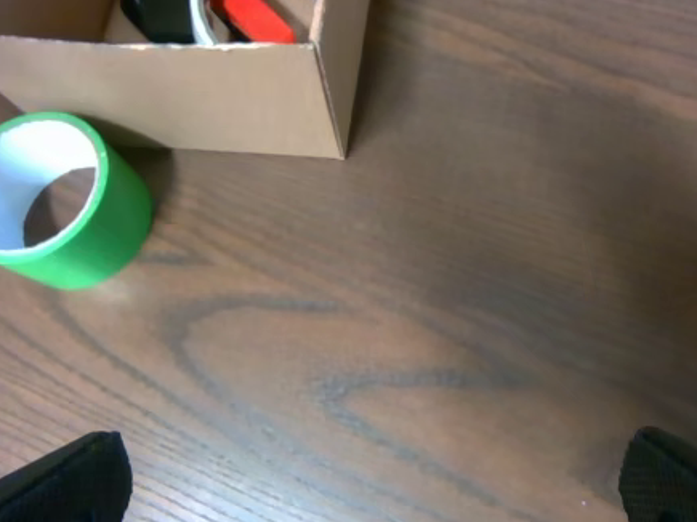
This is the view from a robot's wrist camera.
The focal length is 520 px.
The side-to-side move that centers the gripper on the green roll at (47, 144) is 19.2 centimetres left.
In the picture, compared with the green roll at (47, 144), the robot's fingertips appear lower.
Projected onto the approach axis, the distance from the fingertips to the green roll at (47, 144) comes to 23.5 centimetres.
